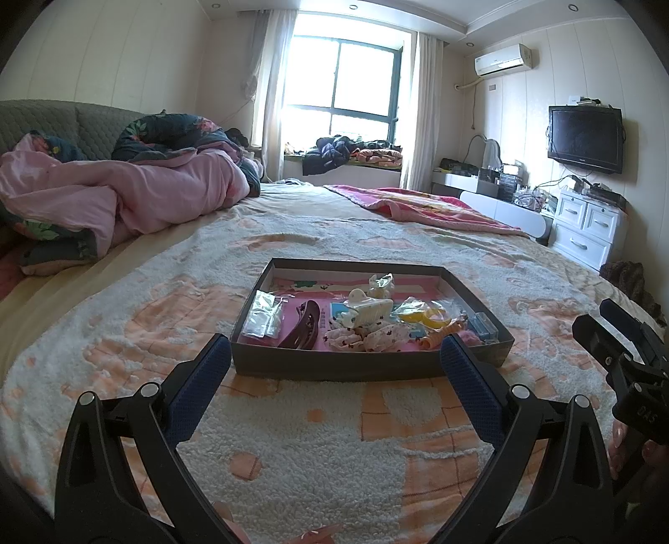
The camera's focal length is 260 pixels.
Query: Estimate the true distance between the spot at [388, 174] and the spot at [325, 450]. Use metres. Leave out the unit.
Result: 3.08
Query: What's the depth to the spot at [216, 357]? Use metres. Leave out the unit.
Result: 0.09
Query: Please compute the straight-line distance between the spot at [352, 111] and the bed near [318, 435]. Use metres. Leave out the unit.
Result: 3.73
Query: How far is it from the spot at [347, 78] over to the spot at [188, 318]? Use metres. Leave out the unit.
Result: 3.75
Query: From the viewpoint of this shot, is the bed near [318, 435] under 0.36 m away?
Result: yes
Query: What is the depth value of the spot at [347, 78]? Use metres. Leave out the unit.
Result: 2.89
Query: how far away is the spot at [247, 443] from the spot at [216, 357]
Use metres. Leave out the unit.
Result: 0.11
